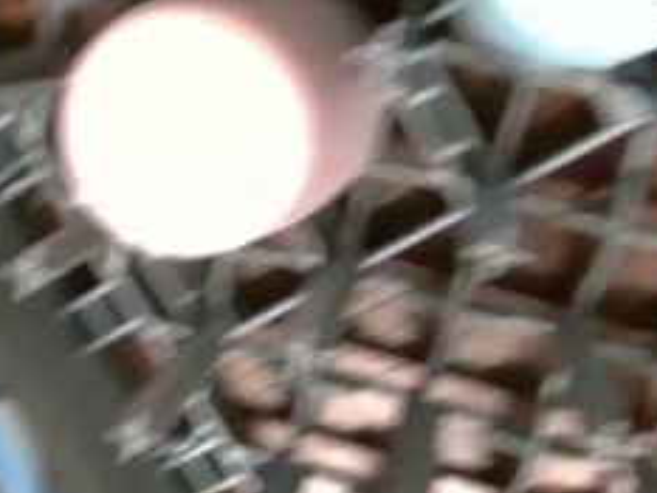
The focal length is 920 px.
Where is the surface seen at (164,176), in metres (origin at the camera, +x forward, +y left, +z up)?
(0.201, 0.036, 0.015)

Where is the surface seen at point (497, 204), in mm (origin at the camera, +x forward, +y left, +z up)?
(281, -50, 12)

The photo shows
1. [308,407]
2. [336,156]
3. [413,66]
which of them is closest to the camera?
[336,156]

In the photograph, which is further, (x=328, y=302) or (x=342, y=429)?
(x=342, y=429)

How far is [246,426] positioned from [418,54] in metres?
0.145

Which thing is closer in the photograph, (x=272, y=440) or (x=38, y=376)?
(x=38, y=376)

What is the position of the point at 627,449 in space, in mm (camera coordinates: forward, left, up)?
(303, -96, -66)

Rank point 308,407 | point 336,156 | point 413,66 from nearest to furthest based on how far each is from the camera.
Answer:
point 336,156
point 413,66
point 308,407

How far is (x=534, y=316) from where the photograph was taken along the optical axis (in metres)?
0.299

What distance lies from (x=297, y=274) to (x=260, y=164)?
11.3 cm

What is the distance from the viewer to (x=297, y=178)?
0.202 meters

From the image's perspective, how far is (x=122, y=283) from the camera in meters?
0.311

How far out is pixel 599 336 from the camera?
29.9cm

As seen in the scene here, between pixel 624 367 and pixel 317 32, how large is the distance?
161 millimetres

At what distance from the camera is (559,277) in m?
0.304

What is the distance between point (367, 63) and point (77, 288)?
150 mm

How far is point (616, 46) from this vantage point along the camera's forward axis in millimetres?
188

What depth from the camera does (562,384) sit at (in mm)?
297

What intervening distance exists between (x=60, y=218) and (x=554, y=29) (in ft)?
0.645

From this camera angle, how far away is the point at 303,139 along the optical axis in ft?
0.652

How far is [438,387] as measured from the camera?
12.61 inches

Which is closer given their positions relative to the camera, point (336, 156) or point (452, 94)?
point (336, 156)

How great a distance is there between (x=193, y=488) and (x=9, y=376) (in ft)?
0.282
